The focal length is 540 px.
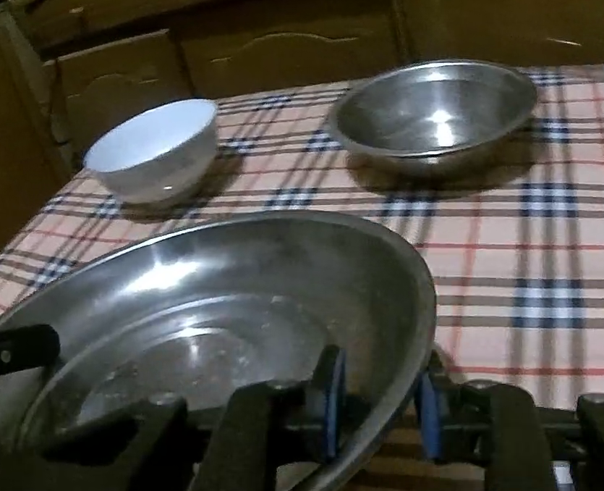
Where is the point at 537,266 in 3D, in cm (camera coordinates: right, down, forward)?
(13.9, 1.3, 30.0)

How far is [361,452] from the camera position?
0.110 metres

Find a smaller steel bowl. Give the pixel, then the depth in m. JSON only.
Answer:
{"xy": [435, 114], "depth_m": 0.451}

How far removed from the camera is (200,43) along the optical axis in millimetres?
831

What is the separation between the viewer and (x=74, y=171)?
3.747ft

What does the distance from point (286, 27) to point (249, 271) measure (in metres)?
0.628

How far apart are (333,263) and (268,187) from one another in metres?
0.270

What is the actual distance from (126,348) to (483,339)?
17.9 centimetres

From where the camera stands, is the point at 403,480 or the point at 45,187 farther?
the point at 45,187

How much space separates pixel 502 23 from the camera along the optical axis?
624 millimetres

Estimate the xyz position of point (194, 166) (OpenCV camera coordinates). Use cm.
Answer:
(-9.2, -6.5, 44.6)

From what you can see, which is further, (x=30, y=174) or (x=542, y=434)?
(x=30, y=174)

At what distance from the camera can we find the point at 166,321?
0.727 ft

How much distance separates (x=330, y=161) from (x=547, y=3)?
0.381m

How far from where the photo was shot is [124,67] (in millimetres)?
905

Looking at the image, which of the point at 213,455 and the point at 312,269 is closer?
the point at 213,455

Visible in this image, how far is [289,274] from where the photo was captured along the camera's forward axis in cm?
21.3

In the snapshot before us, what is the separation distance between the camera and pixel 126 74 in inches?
35.96

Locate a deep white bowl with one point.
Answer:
(152, 151)
